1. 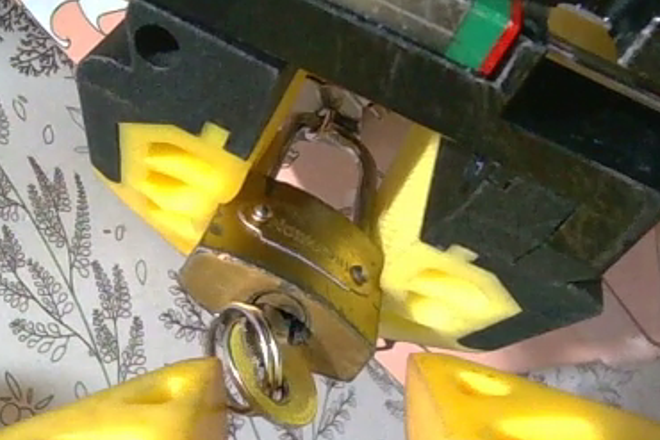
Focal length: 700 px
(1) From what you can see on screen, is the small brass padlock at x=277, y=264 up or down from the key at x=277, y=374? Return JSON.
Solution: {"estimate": "up"}
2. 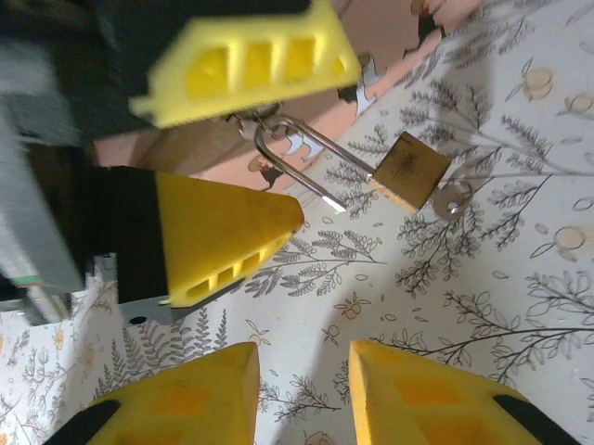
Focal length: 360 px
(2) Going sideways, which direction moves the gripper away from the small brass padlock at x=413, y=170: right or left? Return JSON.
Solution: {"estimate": "left"}
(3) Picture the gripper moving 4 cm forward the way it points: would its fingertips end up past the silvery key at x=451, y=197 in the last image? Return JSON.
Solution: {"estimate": false}
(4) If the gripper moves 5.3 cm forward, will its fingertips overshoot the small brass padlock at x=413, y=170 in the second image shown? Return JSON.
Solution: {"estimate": false}
